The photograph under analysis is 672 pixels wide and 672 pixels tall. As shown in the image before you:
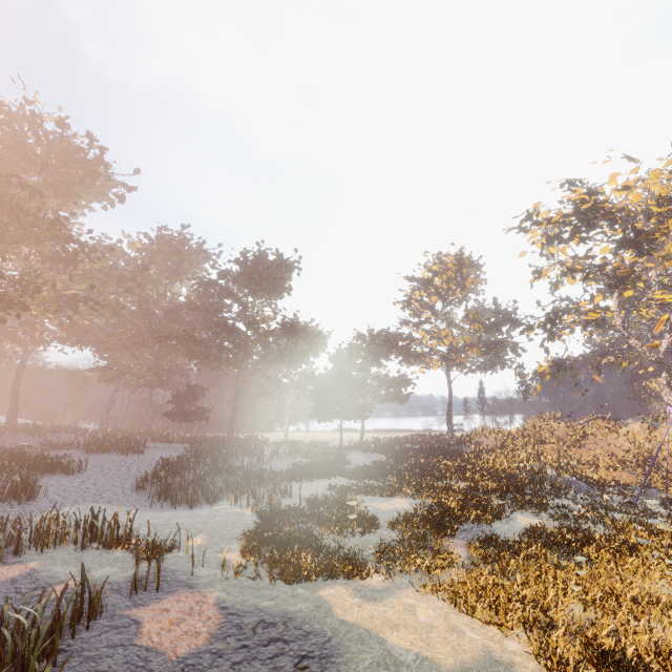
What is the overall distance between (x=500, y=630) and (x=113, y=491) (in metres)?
22.3

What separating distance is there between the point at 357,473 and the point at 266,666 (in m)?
18.9

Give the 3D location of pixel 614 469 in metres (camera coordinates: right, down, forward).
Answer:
(25.01, 12.01, 30.14)

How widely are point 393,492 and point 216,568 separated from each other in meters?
11.1

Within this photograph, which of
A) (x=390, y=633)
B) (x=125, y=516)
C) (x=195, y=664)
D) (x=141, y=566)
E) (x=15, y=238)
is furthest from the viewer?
(x=15, y=238)

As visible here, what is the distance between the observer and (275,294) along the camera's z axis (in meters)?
48.5

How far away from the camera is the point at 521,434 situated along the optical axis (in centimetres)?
3853

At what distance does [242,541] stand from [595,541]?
13.5 meters

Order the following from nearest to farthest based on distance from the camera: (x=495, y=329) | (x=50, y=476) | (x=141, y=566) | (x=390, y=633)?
(x=390, y=633) → (x=141, y=566) → (x=50, y=476) → (x=495, y=329)

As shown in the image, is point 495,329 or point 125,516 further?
point 495,329

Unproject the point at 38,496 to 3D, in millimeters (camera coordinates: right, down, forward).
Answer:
(-16224, 8727, 18312)

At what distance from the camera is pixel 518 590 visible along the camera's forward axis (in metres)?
9.25

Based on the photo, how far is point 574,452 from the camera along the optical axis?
33719 millimetres

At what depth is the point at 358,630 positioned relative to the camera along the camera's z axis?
7.58m

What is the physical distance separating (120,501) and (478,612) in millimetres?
19455

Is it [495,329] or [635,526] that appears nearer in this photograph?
[635,526]

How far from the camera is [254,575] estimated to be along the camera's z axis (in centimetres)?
995

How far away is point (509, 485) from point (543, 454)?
1566 cm

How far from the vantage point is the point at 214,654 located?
6781mm

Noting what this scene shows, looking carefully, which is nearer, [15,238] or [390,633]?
[390,633]

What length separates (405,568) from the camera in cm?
1080

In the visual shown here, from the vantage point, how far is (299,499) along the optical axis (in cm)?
1702

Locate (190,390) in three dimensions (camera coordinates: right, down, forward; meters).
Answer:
(-20.21, 7.51, 46.69)
